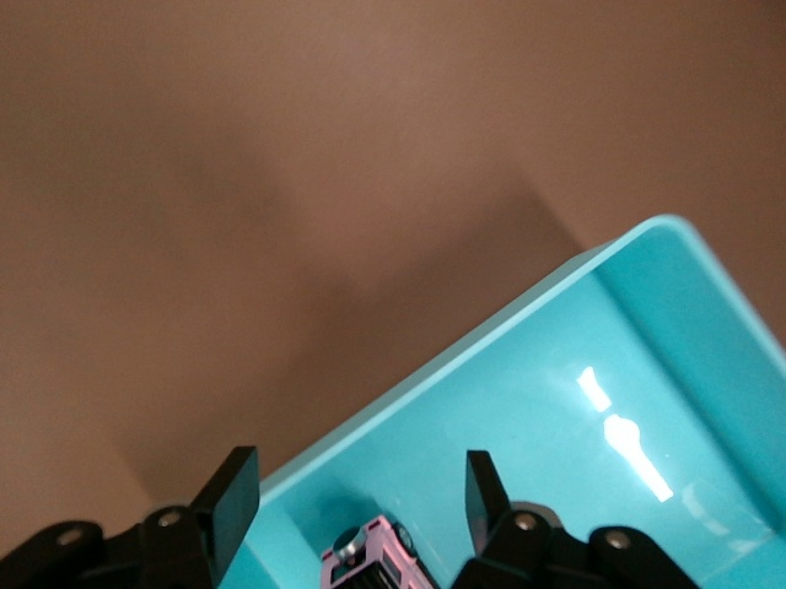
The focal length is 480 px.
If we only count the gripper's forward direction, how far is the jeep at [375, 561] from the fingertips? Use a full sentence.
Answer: Ignoring sideways offset, the jeep at [375, 561] is ahead of the fingertips along the tool axis by 9.2 cm.
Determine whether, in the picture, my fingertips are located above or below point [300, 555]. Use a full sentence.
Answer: The fingertips appear above point [300, 555] in the picture.
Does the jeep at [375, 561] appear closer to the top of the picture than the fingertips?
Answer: No.
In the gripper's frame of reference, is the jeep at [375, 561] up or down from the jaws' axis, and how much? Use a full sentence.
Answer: In the end effector's frame, the vertical correction needed to align with the jeep at [375, 561] is 10.1 cm down.
